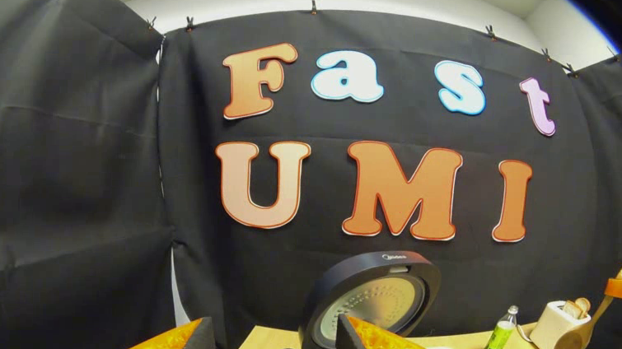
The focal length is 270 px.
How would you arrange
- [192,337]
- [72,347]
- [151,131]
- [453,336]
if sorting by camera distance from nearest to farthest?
[192,337], [72,347], [453,336], [151,131]

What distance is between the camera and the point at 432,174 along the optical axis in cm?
75.0

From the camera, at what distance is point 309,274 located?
31.38 inches

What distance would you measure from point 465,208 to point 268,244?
2.172ft

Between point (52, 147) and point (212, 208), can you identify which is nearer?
point (52, 147)

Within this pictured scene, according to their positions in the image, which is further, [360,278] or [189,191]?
[189,191]

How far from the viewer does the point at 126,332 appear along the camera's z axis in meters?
0.54

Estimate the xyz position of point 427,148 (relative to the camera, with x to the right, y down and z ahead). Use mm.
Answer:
(363, -100, 764)

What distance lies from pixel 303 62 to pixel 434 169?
1.907ft

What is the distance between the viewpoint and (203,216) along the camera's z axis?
90.8 centimetres

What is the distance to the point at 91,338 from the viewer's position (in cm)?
38.7

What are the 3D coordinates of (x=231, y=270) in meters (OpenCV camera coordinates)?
(-0.290, 0.405, 0.886)

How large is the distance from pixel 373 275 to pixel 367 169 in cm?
49.3

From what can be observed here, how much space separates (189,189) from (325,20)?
35.43 inches

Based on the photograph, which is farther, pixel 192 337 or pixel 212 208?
pixel 212 208

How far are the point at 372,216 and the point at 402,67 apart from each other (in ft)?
1.89

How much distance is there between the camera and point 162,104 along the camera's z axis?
0.89 metres

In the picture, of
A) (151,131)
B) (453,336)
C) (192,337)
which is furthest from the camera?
(151,131)

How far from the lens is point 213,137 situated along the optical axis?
2.881 ft

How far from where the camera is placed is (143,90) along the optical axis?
0.80m

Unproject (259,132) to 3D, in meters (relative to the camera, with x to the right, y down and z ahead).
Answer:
(-0.163, -0.161, 0.843)

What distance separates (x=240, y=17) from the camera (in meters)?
0.90

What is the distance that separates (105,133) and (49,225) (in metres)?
0.36
